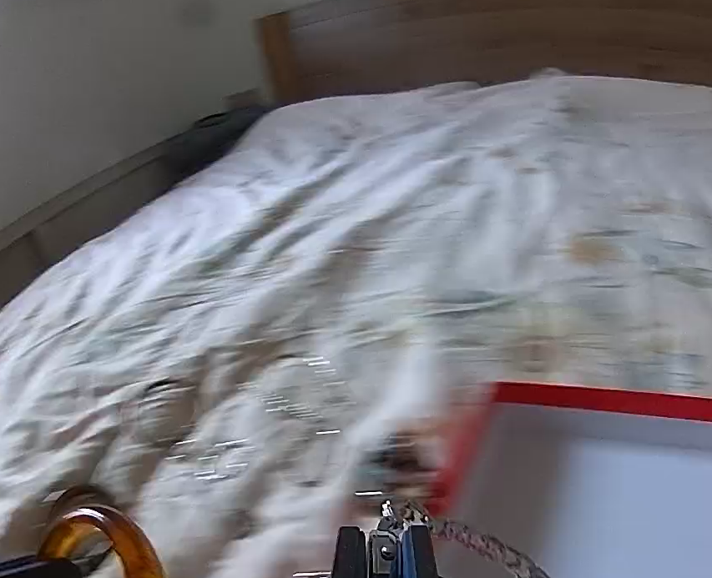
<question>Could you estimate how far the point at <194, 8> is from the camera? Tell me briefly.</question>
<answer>In this image, the depth of the point at <194, 8> is roughly 192.7 cm.</answer>
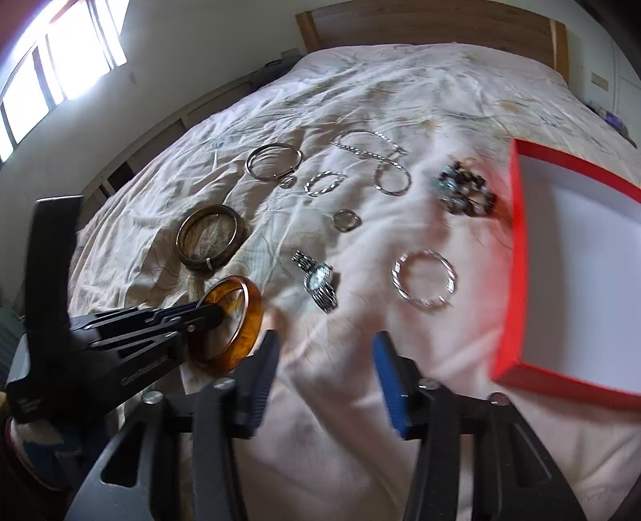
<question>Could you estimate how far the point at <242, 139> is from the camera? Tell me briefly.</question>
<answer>In this image, the depth of the point at <242, 139> is roughly 35.6 cm.</answer>
